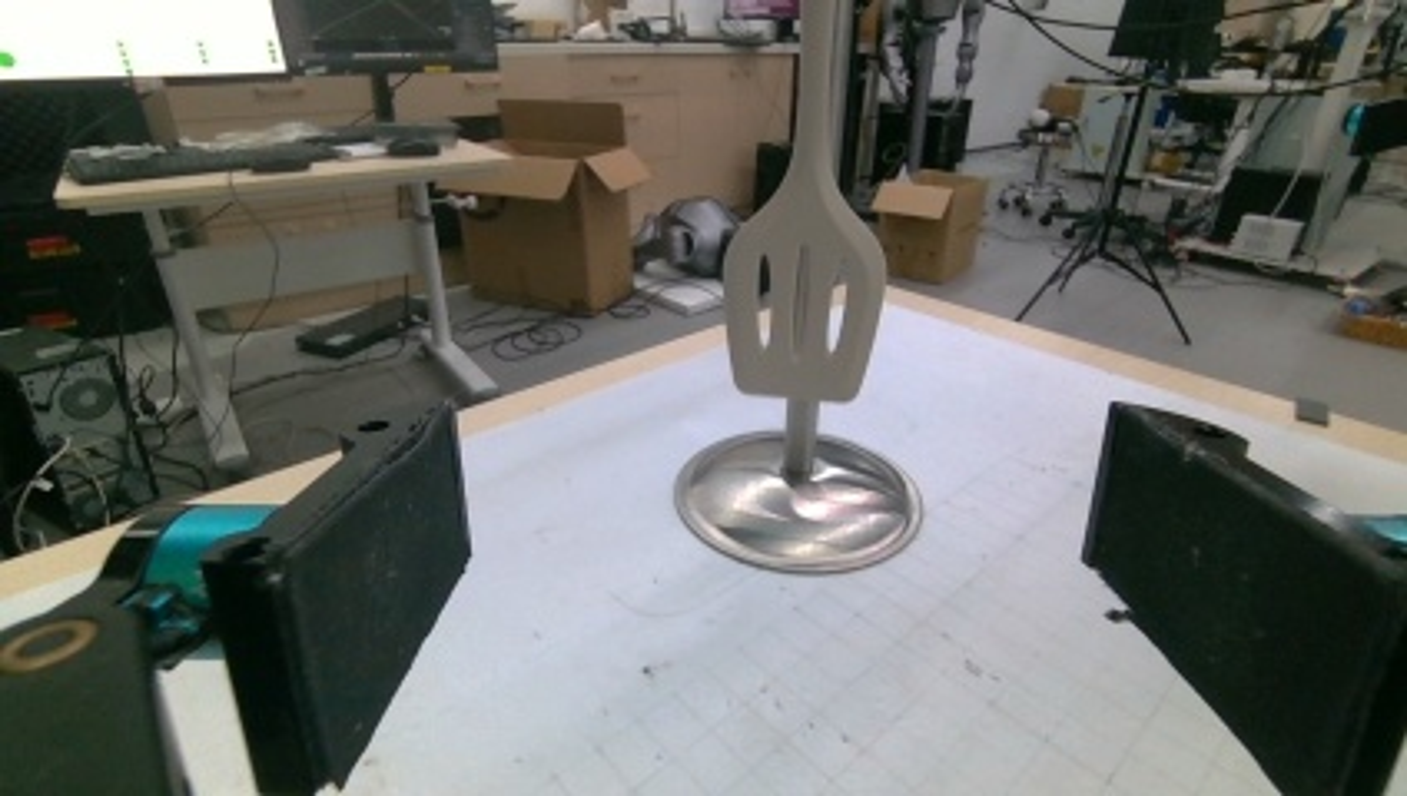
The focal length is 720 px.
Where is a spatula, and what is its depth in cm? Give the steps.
Location: (804, 240)
Opposite edges: (735, 237), (871, 237)
Size in pixels = 871 - 735 = 136 px
Actual size ≈ 6.9 cm
Distance from the camera = focal length * actual size / size in pixels = 720 * 6.9 / 136 = 36.5 cm
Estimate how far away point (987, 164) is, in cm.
473.6
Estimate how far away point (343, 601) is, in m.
0.061
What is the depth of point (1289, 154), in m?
3.110
